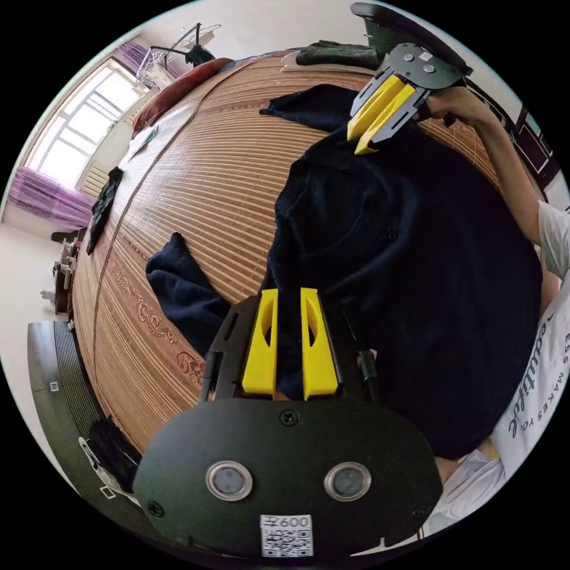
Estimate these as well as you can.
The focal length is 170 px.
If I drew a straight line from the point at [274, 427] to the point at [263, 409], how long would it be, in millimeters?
7 mm.
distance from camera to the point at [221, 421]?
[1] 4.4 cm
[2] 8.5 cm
[1] 4.4 cm
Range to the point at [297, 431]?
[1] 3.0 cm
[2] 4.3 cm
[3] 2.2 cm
[2] 4.3 cm
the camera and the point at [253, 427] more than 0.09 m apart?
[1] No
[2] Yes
[1] No
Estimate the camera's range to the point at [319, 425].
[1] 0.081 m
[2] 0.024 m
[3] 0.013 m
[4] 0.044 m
[4] 0.044 m
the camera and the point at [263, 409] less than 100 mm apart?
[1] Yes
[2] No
[1] Yes
